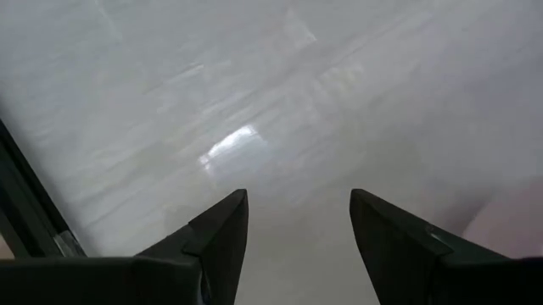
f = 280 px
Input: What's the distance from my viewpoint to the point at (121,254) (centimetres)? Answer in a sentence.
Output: The camera is separated from the point at (121,254) by 17.5 centimetres.
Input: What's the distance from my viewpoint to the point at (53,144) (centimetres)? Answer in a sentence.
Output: The camera is separated from the point at (53,144) by 17.6 centimetres.
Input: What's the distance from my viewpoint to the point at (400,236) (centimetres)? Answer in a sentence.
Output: The camera is separated from the point at (400,236) by 7.1 centimetres.
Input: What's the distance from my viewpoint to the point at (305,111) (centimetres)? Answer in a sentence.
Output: The camera is separated from the point at (305,111) by 20.3 centimetres.
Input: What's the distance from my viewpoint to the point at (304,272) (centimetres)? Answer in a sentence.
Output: The camera is separated from the point at (304,272) by 18.7 centimetres.
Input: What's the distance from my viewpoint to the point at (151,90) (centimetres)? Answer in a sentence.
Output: The camera is separated from the point at (151,90) by 18.9 centimetres.
